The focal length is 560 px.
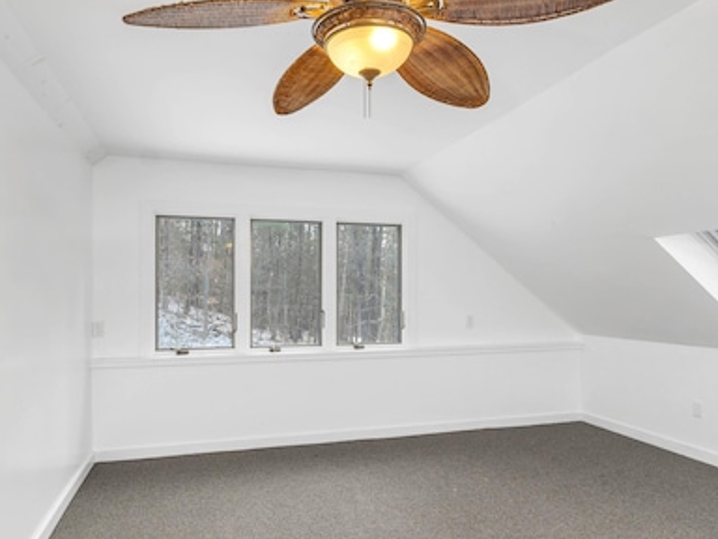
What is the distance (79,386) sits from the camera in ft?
11.2

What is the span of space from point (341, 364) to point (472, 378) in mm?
1198

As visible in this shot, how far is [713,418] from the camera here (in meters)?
3.87

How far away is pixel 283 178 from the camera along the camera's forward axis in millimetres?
4377

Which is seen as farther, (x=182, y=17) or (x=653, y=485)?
(x=653, y=485)

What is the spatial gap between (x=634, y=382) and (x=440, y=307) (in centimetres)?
169

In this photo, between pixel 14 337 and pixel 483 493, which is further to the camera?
pixel 483 493

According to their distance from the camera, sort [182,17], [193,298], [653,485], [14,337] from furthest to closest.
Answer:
[193,298] > [653,485] > [14,337] > [182,17]

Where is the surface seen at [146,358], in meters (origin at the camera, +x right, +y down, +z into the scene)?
(-1.53, 0.65, 3.96)

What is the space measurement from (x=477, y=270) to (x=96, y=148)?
312 cm

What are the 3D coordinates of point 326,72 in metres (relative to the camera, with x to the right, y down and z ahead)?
(-0.11, -0.62, 1.83)

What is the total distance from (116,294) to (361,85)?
7.79ft

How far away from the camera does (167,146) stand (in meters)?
3.78

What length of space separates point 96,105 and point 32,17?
929mm

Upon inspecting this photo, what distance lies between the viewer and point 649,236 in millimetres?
3392

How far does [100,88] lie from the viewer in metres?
2.78

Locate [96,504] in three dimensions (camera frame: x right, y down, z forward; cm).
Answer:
(-149, 133, 303)

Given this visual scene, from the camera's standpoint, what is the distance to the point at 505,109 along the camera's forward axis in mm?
3038

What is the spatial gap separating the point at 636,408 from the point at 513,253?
1.61 metres

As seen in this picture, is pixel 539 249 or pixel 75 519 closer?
pixel 75 519

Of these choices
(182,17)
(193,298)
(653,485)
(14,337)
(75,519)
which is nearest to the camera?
(182,17)

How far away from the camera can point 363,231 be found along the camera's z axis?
4.66 m

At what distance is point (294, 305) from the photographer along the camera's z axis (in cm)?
443
